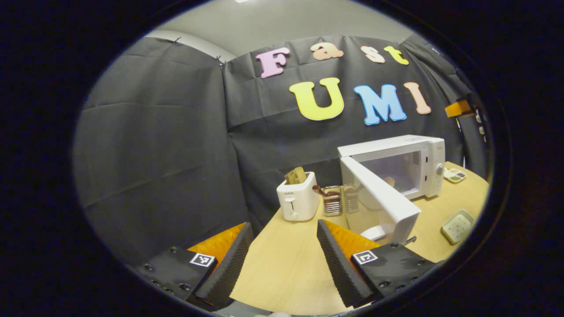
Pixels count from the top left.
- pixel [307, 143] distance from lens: 84.5cm
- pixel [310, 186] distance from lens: 54.2cm
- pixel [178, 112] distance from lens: 59.2cm
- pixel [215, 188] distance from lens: 73.5cm
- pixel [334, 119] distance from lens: 79.7cm
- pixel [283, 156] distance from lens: 88.4cm
